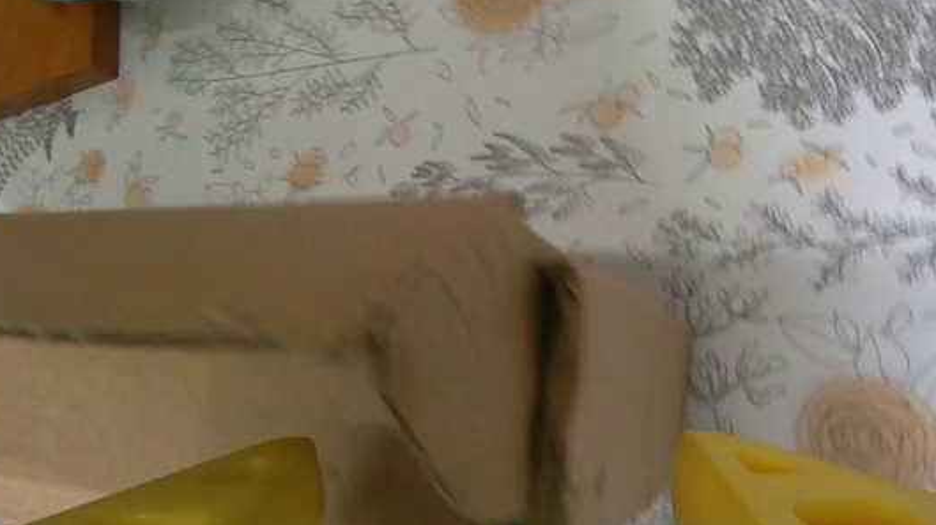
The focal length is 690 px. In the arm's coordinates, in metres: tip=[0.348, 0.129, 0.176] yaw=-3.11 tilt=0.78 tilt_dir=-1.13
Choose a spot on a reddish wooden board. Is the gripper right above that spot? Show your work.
Reddish wooden board: at (22, 52)
Spot straight below the gripper: (665, 421)
Gap right in the image ~ -0.328 m
Gap up in the image ~ 0.195 m
Image right, in the arm's axes = (cos(yaw), sin(yaw)) = (cos(-3.11), sin(-3.11)) = (-1.000, -0.032)
Image up, in the arm's axes = (-sin(yaw), cos(yaw)) = (0.032, -1.000)
Move = gap right * image right + gap up * image up = -0.328 * (-1.000, -0.032) + 0.195 * (0.032, -1.000) = (0.334, -0.185) m
New position = tip + move = (0.348, 0.129) + (0.334, -0.185) = (0.682, -0.056) m
Length of the move = sqrt(0.334**2 + (-0.185)**2) = 0.382 m
Lined up (within 0.02 m)? 0.382 >= 0.02, so no
